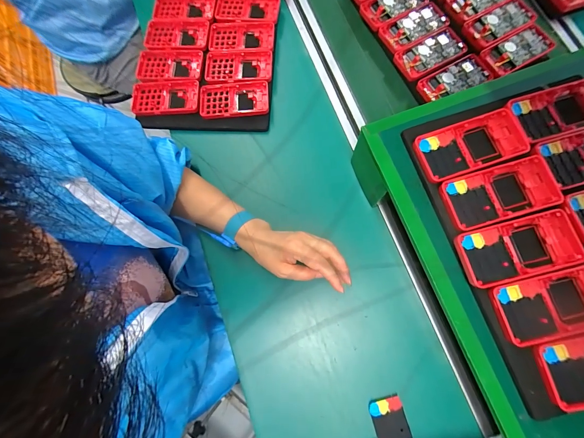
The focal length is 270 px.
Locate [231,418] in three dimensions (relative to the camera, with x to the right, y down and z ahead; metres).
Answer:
(-0.228, 0.749, 1.001)

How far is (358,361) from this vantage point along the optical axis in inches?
15.49

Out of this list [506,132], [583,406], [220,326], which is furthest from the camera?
[220,326]

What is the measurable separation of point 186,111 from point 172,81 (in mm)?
74

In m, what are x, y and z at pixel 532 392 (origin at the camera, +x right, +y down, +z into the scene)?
(0.247, 0.178, 0.275)

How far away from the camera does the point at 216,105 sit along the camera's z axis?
19.34 inches

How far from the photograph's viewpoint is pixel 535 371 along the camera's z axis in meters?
0.275

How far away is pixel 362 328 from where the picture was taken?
1.320 feet

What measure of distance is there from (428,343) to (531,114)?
34.0cm

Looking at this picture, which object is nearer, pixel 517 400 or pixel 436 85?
pixel 517 400

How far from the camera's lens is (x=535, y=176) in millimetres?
318

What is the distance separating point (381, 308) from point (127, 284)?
0.341 metres

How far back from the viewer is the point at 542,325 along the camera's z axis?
0.282m

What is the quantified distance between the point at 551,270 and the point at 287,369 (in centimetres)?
35.4

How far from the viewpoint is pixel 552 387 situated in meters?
0.269

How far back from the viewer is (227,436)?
105.6cm

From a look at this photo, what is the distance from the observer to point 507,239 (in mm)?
306

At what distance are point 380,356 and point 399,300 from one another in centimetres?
8.7

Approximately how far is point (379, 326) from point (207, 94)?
498 millimetres

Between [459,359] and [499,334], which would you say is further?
[459,359]

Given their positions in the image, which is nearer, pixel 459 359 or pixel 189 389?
pixel 189 389

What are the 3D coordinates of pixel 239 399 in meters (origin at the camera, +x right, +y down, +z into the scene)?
(-0.190, 0.649, 0.957)

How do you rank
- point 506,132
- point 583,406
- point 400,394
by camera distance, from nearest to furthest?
1. point 583,406
2. point 506,132
3. point 400,394
